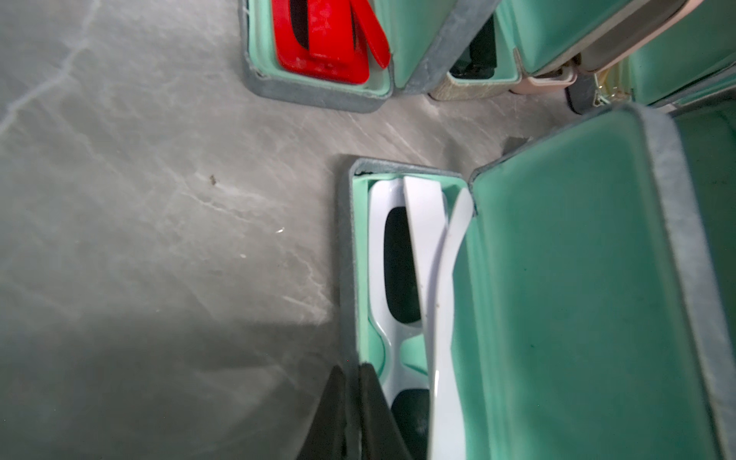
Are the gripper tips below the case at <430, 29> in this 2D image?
yes

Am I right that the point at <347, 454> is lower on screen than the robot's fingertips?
yes

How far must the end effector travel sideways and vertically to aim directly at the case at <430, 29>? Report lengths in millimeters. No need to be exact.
right: 25 mm / up: 106 mm

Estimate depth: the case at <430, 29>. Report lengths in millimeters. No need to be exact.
89 mm

